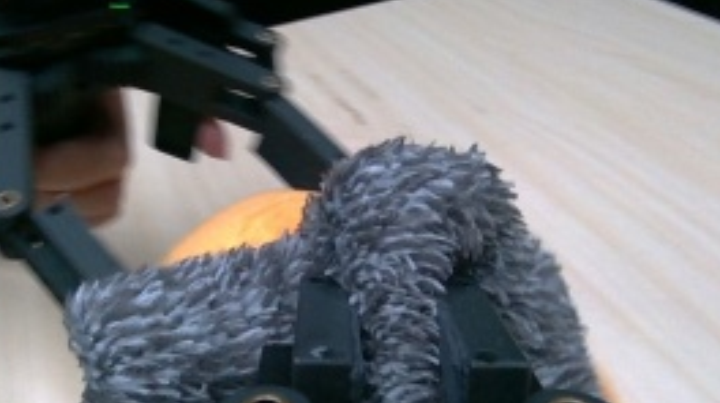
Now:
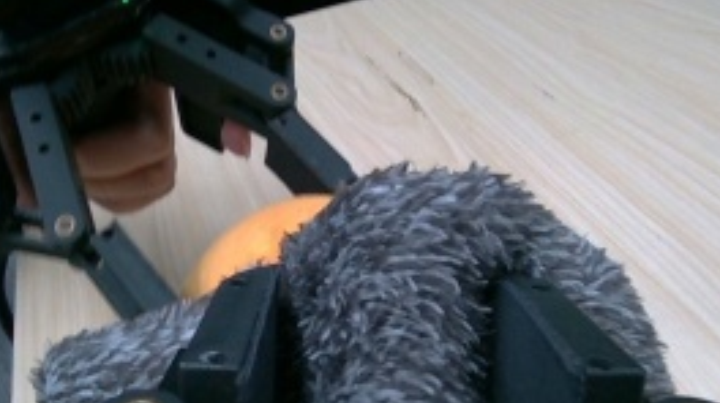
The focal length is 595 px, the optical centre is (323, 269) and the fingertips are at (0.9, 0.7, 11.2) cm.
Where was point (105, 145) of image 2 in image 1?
[67, 157]
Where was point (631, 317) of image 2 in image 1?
[562, 300]
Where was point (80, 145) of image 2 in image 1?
[43, 153]
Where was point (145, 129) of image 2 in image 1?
[110, 144]
